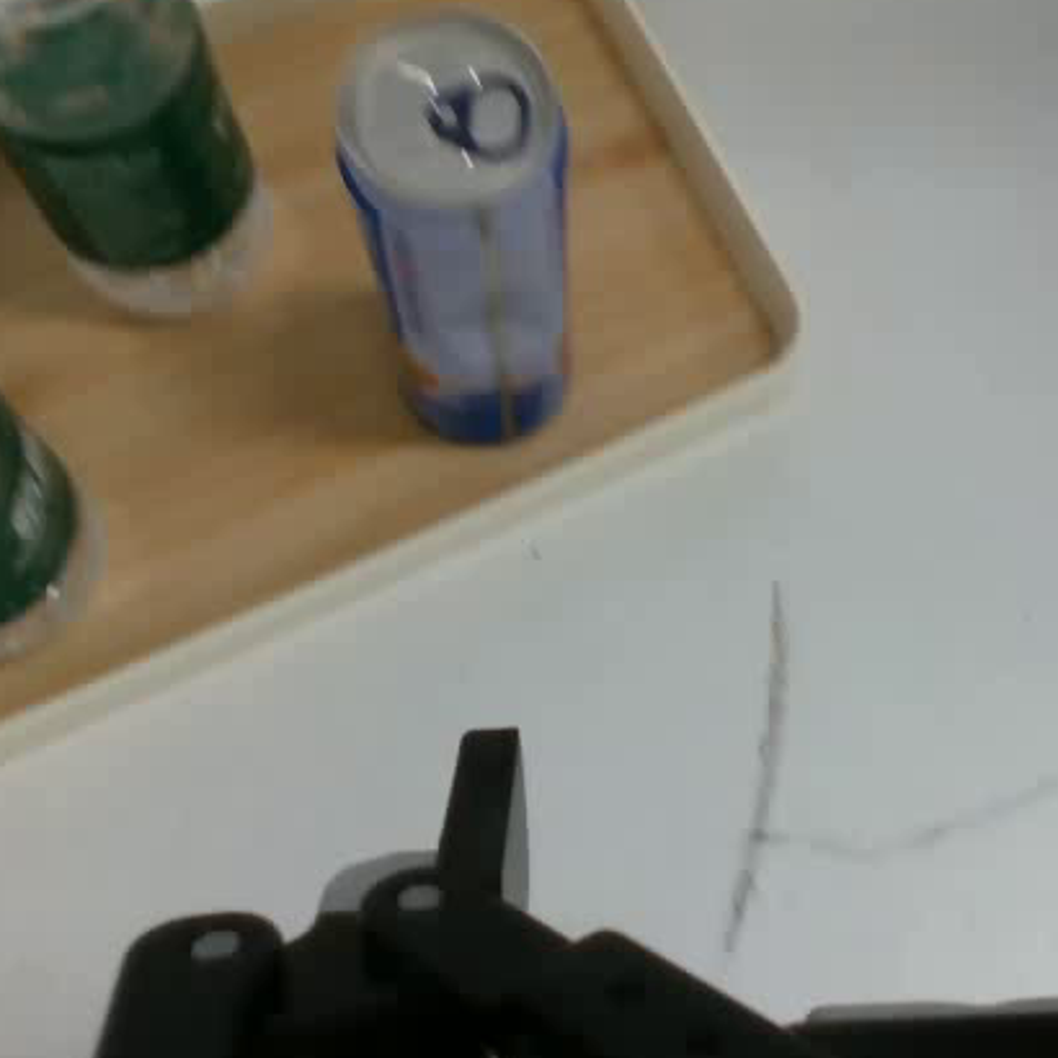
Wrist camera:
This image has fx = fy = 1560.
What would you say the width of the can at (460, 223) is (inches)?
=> 2.0 inches.
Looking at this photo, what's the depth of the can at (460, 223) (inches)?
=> 13.8 inches.
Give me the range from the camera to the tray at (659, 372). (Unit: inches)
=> 19.1 inches.
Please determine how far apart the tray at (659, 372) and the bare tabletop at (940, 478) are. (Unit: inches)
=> 3.6 inches.
